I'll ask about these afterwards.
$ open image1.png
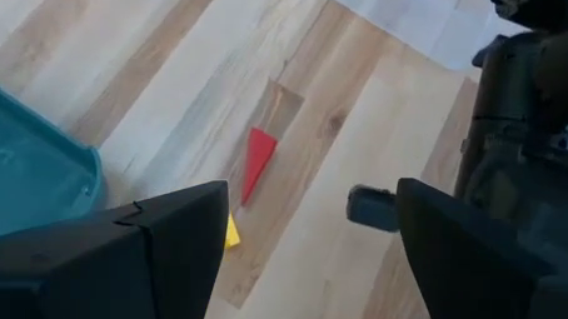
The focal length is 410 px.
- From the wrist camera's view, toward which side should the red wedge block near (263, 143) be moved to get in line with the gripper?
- right
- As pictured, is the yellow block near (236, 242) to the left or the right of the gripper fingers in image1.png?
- left
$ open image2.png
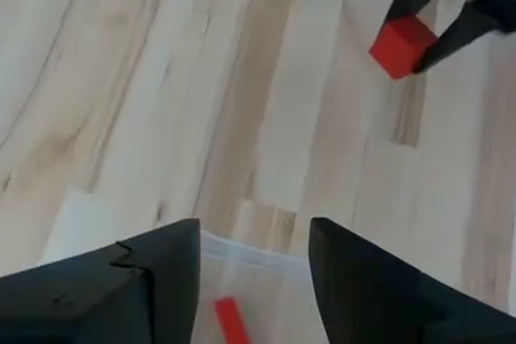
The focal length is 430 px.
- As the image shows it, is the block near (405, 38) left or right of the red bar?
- right
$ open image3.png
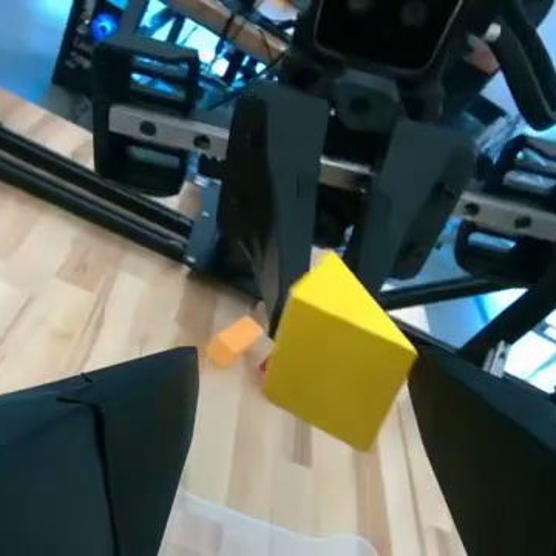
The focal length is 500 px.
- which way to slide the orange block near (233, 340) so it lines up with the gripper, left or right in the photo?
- right
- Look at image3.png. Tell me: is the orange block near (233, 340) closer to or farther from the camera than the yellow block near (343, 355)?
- farther
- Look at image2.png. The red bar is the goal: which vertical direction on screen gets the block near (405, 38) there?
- down
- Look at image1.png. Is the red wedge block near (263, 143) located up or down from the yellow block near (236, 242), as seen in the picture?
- up
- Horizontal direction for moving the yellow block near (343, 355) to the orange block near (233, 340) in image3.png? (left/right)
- left
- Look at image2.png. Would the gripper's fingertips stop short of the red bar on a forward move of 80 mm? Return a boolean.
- true
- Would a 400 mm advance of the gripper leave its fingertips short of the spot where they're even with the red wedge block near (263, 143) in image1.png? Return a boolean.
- false
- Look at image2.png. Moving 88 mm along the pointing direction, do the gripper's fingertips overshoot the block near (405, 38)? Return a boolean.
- false
